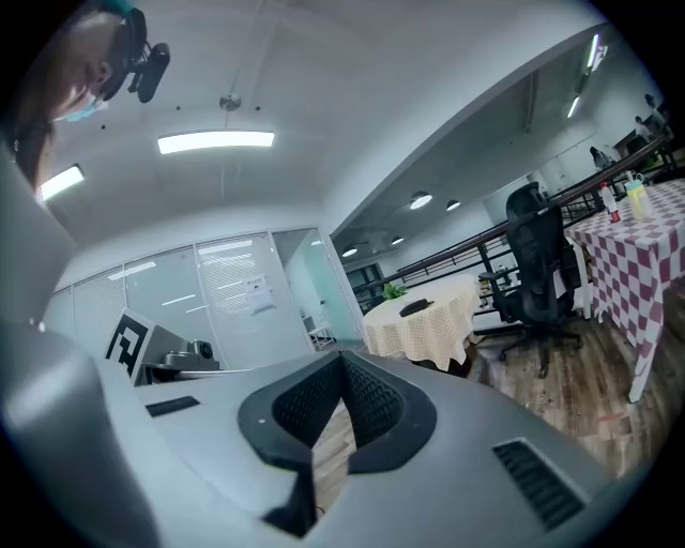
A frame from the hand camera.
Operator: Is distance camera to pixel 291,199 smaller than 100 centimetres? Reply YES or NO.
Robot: NO
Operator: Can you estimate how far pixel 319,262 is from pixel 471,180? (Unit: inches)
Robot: About 228.0 inches
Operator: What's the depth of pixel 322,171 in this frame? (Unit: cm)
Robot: About 281.8 centimetres
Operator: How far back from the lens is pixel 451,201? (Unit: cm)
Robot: About 483.3 centimetres
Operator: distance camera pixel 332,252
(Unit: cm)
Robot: About 292.8 centimetres
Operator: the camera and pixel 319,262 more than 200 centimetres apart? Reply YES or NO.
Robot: YES
